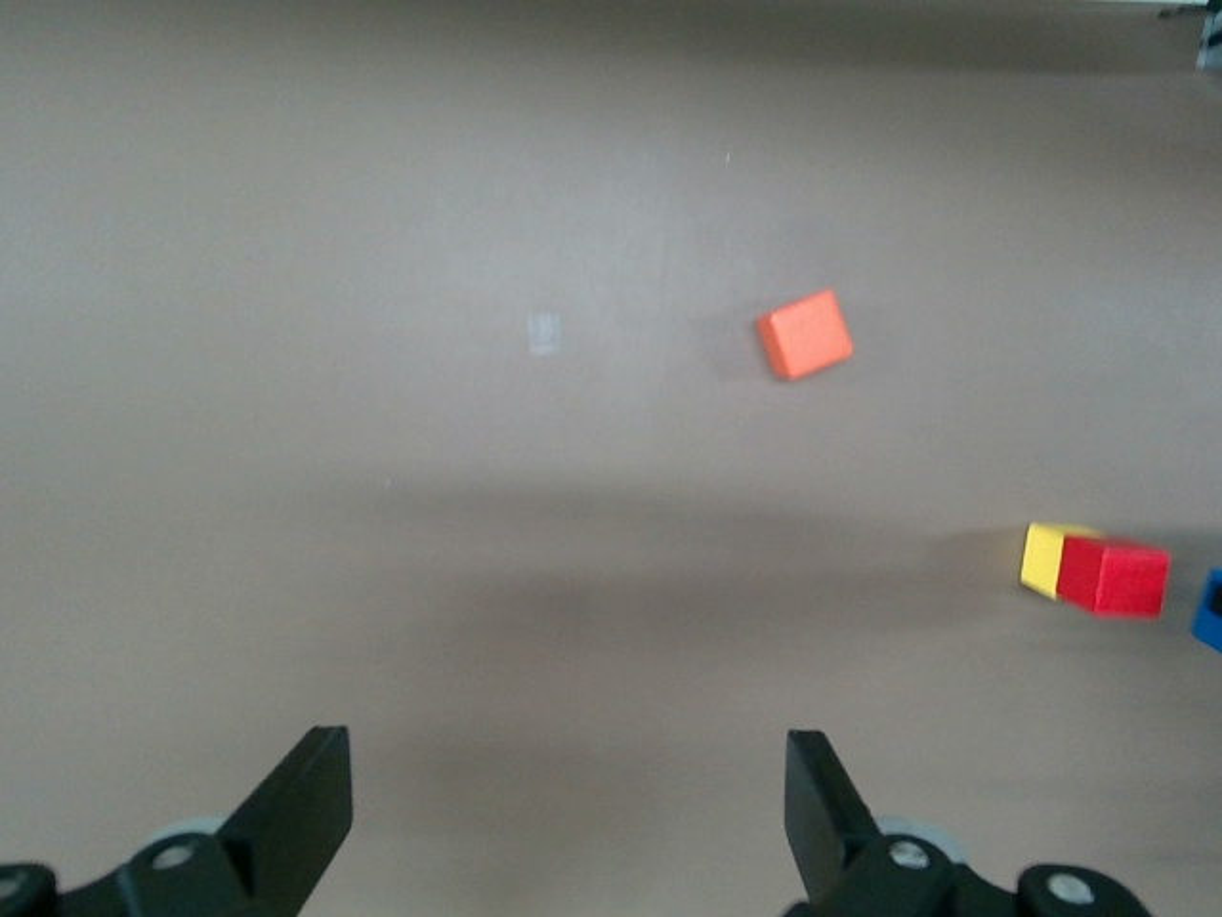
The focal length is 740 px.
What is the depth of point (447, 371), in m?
0.571
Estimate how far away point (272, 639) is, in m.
0.596
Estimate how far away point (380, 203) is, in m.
0.552
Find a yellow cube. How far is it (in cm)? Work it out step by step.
Position in the image: (1045, 535)
Opposite edges: (1026, 585), (1068, 526)
Size in pixels = sqrt((1068 - 1026)**2 + (585 - 526)**2) = 72 px
Actual size ~ 5.8 cm
Distance from the camera = focal length * actual size / size in pixels = 740 * 5.8 / 72 = 59.6 cm
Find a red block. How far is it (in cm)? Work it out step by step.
Position in the image: (1114, 577)
Opposite edges: (1106, 616), (1119, 539)
Size in pixels = sqrt((1119 - 1106)**2 + (616 - 539)**2) = 78 px
Actual size ~ 5.7 cm
Distance from the camera = focal length * actual size / size in pixels = 740 * 5.7 / 78 = 54.1 cm
